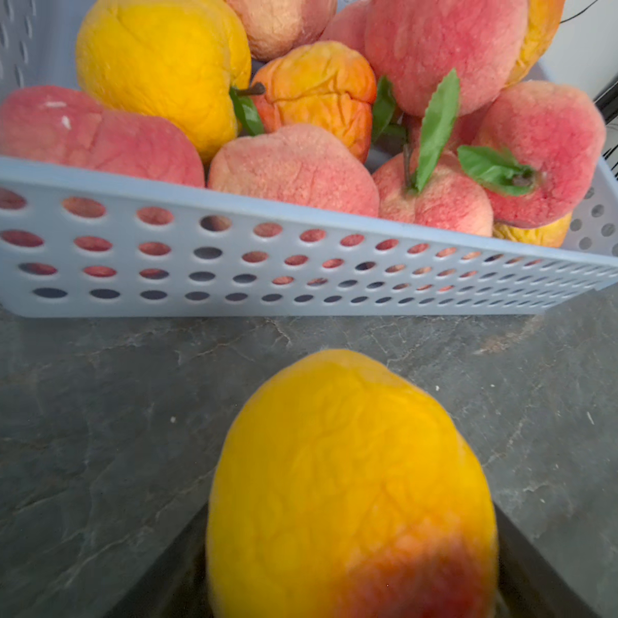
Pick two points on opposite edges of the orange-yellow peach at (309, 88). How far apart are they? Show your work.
True span ≈ 5.8 cm
Edge pixels: (257, 72), (372, 108)
Span in the image = √((372 - 257)² + (108 - 72)²) = 121 px
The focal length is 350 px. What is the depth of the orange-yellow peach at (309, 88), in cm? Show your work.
Distance = focal length × true span / span in the image = 350 × 5.8 / 121 = 16.8 cm
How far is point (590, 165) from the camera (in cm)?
17.0
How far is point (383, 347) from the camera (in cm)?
19.4
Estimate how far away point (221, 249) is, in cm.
10.5
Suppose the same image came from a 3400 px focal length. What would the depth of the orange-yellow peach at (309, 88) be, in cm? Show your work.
Distance = focal length × true span / span in the image = 3400 × 5.8 / 121 = 163.0 cm
